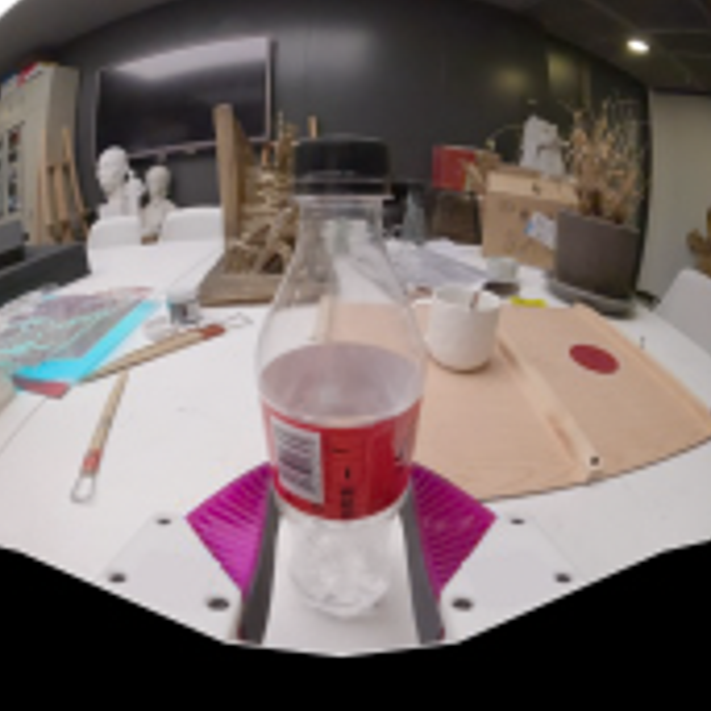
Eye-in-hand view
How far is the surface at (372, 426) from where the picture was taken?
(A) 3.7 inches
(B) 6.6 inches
(A) 3.7 inches
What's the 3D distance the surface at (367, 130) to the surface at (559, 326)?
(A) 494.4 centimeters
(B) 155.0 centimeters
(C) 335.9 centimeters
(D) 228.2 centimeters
(D) 228.2 centimeters
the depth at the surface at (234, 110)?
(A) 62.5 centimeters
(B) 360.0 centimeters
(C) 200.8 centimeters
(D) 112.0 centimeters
(C) 200.8 centimeters
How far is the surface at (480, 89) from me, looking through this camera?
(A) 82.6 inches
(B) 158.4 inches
(A) 82.6 inches
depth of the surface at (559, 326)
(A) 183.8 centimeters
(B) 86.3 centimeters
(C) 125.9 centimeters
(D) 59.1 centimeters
(D) 59.1 centimeters
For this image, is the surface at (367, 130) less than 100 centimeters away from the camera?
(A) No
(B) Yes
(A) No
